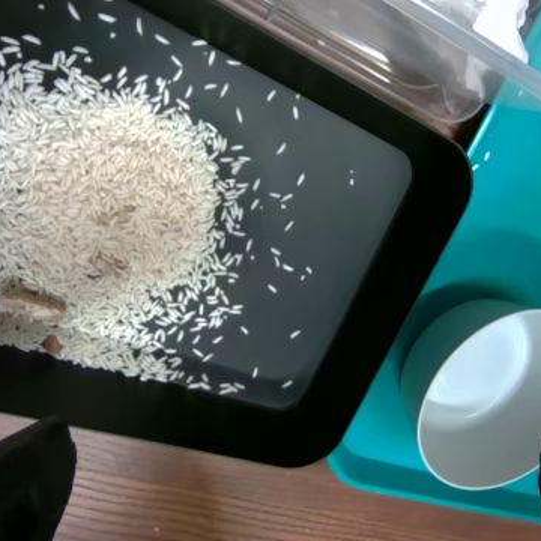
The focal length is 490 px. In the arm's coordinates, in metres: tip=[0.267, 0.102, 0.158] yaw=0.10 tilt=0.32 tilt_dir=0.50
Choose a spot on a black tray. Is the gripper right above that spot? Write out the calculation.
Black tray: pixel (370, 233)
Spot straight below the gripper: (211, 234)
Gap right in the picture ≈ 0.087 m
Gap up in the picture ≈ -0.006 m
Picture right, in the arm's axes = (cos(yaw), sin(yaw)) = (cos(0.10), sin(0.10)) = (0.995, 0.100)
Picture up, in the arm's axes = (-sin(yaw), cos(yaw)) = (-0.100, 0.995)
Move = gap right * picture right + gap up * picture up = 0.087 * (0.995, 0.100) + (-0.006) * (-0.100, 0.995) = (0.087, 0.003) m
New position = tip + move = (0.267, 0.102) + (0.087, 0.003) = (0.354, 0.105) m
Distance to move = sqrt(0.087^2 + 0.003^2) = 0.087 m
Lined up (within 0.02 m)? 0.087 >= 0.02, so no
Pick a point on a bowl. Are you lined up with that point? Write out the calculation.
Bowl: pixel (499, 362)
Spot straight below the gripper: (211, 234)
Gap right in the picture ≈ 0.184 m
Gap up in the picture ≈ -0.101 m
Picture right, in the arm's axes = (cos(yaw), sin(yaw)) = (cos(0.10), sin(0.10)) = (0.995, 0.100)
Picture up, in the arm's axes = (-sin(yaw), cos(yaw)) = (-0.100, 0.995)
Move = gap right * picture right + gap up * picture up = 0.184 * (0.995, 0.100) + (-0.101) * (-0.100, 0.995) = (0.193, -0.082) m
New position = tip + move = (0.267, 0.102) + (0.193, -0.082) = (0.460, 0.020) m
Distance to move = sqrt(0.193^2 + (-0.082)^2) = 0.210 m
Lined up (within 0.02 m)? 0.210 >= 0.02, so no
